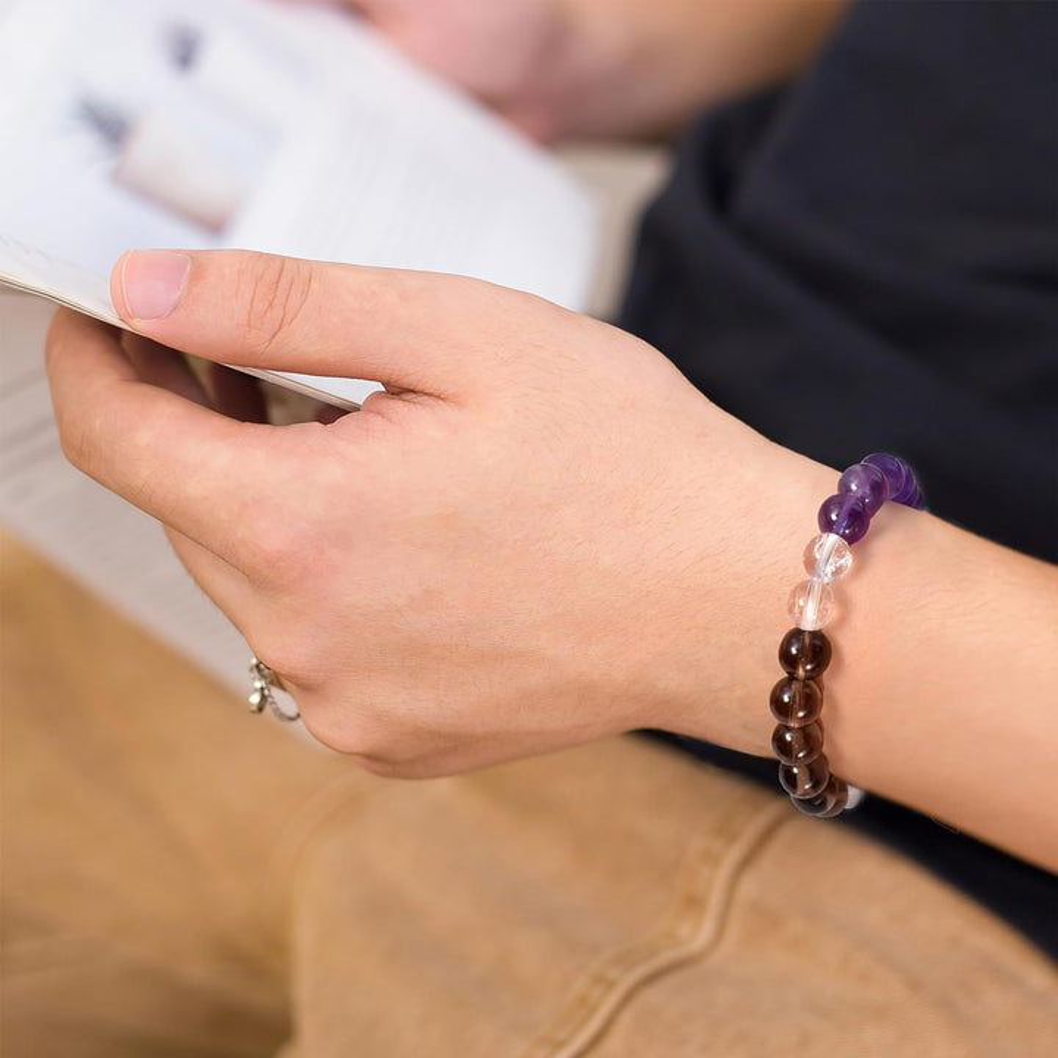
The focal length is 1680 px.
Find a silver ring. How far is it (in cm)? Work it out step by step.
Pixel: (268, 692)
Edges: (250, 659), (287, 722)
Span in the image = sqrt((287 - 250)^2 + (722 - 659)^2) = 73 px
Real span ≈ 1.4 cm
Distance from the camera = focal length * real span / span in the image = 1680 * 1.4 / 73 = 32.2 cm
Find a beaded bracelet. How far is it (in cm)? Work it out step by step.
Pixel: (816, 644)
Edges: (792, 800), (869, 456)
Span in the image = sqrt((869 - 792)^2 + (800 - 456)^2) = 353 px
Real span ≈ 6.0 cm
Distance from the camera = focal length * real span / span in the image = 1680 * 6.0 / 353 = 28.6 cm
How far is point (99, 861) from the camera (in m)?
0.40
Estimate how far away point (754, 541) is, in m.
0.29
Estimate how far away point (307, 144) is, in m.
0.38
